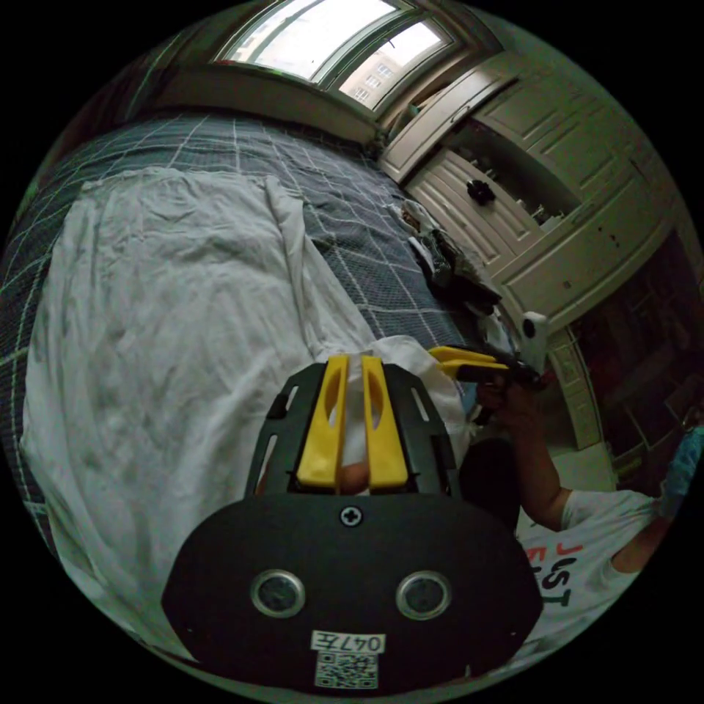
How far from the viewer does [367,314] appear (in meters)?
0.398

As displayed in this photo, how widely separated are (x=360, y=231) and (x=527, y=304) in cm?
130.5

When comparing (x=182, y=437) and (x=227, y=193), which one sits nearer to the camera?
(x=182, y=437)

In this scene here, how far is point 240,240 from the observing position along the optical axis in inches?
11.16

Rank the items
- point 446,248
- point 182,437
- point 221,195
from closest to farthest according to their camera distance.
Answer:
1. point 182,437
2. point 221,195
3. point 446,248

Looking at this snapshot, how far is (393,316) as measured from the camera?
0.468 metres

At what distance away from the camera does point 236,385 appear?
0.201 metres

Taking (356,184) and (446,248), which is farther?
(356,184)

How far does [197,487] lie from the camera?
132mm

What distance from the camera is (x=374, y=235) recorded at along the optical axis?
636mm

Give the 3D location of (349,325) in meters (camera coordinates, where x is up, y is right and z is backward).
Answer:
(0.054, -0.008, -0.350)

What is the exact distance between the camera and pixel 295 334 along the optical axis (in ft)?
0.915

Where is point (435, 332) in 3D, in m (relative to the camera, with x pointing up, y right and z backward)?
(0.071, 0.231, -0.555)

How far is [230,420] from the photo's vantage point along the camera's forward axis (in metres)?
0.181

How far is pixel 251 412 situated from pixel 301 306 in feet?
0.586

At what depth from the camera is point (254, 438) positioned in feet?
0.612

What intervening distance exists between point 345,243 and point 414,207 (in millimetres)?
682

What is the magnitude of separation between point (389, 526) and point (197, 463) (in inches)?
7.51

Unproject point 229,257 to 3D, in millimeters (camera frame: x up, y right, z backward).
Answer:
(156, -194, -264)

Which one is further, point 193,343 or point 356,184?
point 356,184

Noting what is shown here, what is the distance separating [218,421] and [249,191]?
51.0 cm

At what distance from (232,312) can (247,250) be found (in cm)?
13.2

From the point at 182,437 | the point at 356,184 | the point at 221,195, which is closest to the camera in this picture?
the point at 182,437
